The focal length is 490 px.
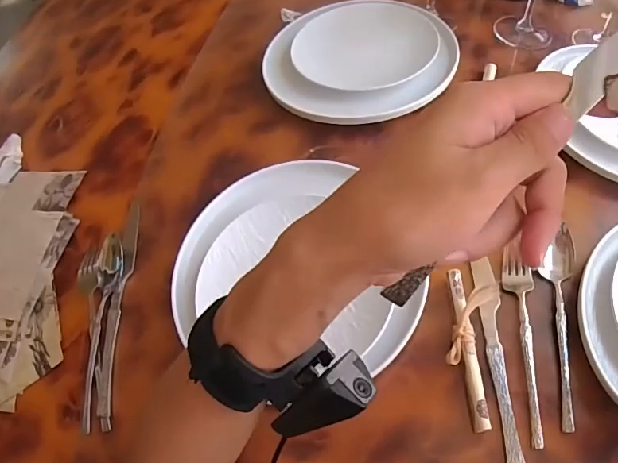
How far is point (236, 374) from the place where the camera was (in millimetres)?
237

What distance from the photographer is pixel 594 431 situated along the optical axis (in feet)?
1.07

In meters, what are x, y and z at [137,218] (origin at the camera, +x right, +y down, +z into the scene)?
(-0.192, -0.020, 0.520)

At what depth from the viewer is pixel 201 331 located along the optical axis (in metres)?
0.24

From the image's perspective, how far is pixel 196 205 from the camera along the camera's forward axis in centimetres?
50.8

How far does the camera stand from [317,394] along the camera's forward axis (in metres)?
0.24

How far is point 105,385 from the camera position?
1.386ft

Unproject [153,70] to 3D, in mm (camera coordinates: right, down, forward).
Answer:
(-231, -224, 641)

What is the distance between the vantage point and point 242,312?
0.22 meters

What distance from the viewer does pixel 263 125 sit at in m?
0.54

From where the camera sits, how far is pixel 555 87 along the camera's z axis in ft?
0.62

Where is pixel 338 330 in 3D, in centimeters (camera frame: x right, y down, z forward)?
(2.3, 7.9, 38.9)
